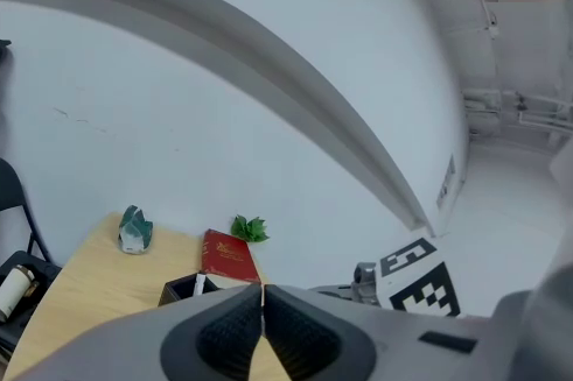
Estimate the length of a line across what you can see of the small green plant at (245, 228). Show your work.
Actual size ≈ 15.3 cm
Edge pixels: (231, 228), (265, 228)
Apparent size = 265 - 231 = 34 px
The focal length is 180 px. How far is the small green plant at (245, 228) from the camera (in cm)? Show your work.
Depth = focal length * actual size / apparent size = 180 * 15.3 / 34 = 81.0 cm
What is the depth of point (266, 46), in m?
0.488
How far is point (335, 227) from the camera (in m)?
1.018
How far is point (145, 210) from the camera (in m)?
0.586
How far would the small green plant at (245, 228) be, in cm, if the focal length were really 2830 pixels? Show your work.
Depth = focal length * actual size / apparent size = 2830 * 15.3 / 34 = 1273.5 cm
